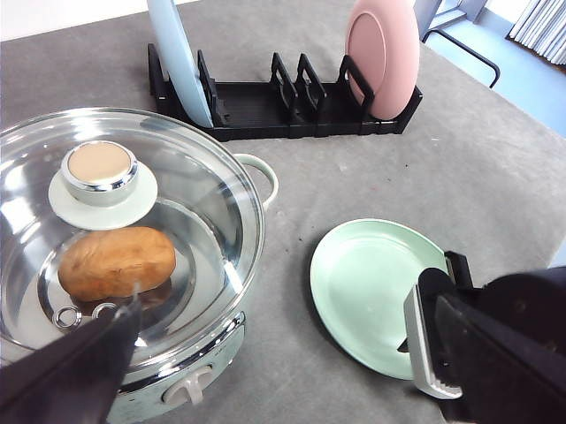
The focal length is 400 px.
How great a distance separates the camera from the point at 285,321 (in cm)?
44.0

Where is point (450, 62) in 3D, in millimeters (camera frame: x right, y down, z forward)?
(359, -344, 929)

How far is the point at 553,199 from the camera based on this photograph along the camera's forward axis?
692 mm

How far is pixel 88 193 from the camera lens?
0.263 metres

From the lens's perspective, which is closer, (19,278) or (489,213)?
(19,278)

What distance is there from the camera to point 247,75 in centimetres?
71.2

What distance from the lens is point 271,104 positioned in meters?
0.661

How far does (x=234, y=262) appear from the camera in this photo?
33.6 cm

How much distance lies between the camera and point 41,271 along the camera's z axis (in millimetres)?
373

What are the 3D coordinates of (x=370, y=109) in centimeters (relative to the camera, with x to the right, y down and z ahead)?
(12.2, -16.4, 65.0)

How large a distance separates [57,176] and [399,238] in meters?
0.407

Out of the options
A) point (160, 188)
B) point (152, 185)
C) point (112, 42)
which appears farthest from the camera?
point (112, 42)

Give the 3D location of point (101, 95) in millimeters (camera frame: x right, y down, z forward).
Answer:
(-282, -169, 590)

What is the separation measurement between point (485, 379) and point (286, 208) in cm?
46.0

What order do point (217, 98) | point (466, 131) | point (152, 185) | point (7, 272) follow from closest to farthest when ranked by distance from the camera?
point (152, 185)
point (7, 272)
point (217, 98)
point (466, 131)

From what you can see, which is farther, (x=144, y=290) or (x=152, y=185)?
(x=144, y=290)

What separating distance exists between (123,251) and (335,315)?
9.49 inches

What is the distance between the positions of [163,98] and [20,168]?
222 mm

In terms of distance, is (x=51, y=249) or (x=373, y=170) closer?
(x=51, y=249)

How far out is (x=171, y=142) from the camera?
0.389 m

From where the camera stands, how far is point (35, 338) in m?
0.337

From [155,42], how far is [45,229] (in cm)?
45.2

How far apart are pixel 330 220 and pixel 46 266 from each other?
330 mm
